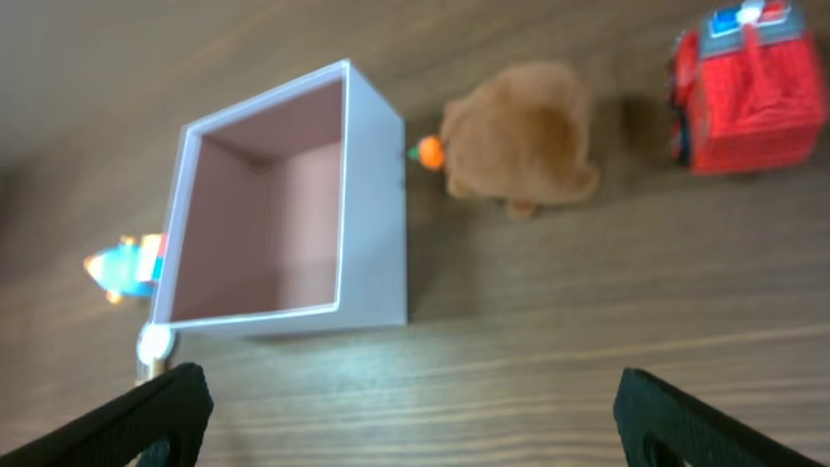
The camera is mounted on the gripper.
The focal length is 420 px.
open gripper how much for the brown plush? Answer in cm. Answer: 9.1
